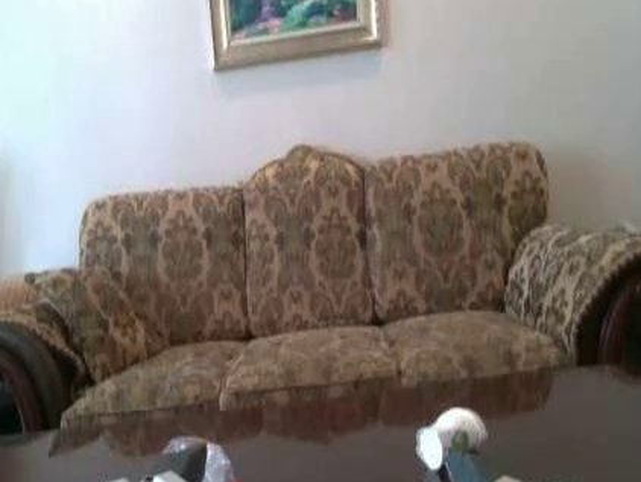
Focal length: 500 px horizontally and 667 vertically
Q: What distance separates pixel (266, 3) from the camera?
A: 2.44 metres.
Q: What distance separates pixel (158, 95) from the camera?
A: 2.47 metres.
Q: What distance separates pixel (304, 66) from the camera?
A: 2.46 metres.
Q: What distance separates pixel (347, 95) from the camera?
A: 2.46 metres.
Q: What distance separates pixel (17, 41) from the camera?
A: 2.47 metres.
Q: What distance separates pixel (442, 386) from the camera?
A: 1.13 metres.
